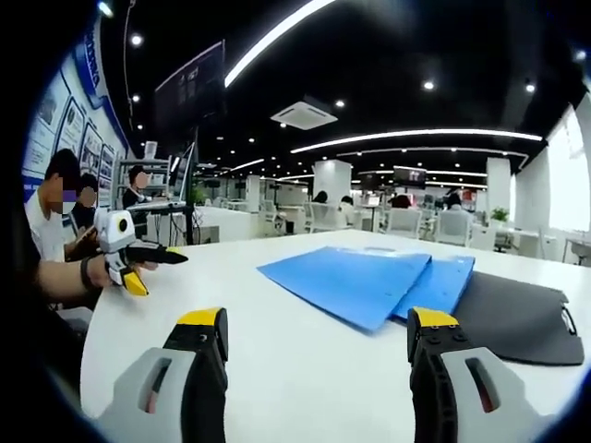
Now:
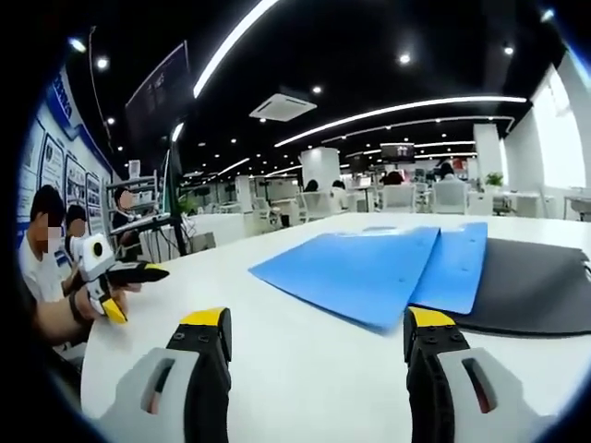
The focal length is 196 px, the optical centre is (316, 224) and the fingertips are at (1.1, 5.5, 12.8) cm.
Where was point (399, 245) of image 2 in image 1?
[393, 266]
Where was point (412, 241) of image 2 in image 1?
[404, 264]
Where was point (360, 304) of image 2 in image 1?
[353, 309]
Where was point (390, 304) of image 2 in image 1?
[377, 313]
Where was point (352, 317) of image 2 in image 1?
[346, 319]
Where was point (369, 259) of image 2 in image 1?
[364, 275]
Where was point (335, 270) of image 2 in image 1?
[335, 280]
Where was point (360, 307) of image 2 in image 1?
[351, 312]
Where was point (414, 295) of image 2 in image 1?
[397, 309]
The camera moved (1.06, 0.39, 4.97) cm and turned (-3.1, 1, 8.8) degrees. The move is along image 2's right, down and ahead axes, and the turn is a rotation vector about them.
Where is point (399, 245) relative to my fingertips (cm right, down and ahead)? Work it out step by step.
Match in image 1: (393, 266)
Lens distortion: small
With the camera's turn undone = (393, 266) rotated by (3.1, -1, -8.8) degrees = (393, 243)
Shift in x = 393 - 399 = -6 px, too small to triangulate
Estimated depth ~ 31.5 cm
Right of the camera ~ 14.2 cm
Down from the camera ~ 3.5 cm
From the fingertips = (right, down, depth) - fingertips = (14.2, 3.5, 31.5) - (1.1, 5.5, 12.8) = (13.1, -2.0, 18.7) cm
Between the fingers? no
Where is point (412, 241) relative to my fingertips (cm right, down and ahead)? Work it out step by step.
Match in image 1: (404, 264)
Lens distortion: small
With the camera's turn undone = (404, 264) rotated by (3.1, -1, -8.8) degrees = (403, 239)
Shift in x = 403 - 412 = -9 px, too small to triangulate
Estimated depth ~ 30.7 cm
Right of the camera ~ 16.3 cm
Down from the camera ~ 2.9 cm
From the fingertips = (right, down, depth) - fingertips = (16.3, 2.9, 30.7) - (1.1, 5.5, 12.8) = (15.2, -2.6, 17.9) cm
Between the fingers? no
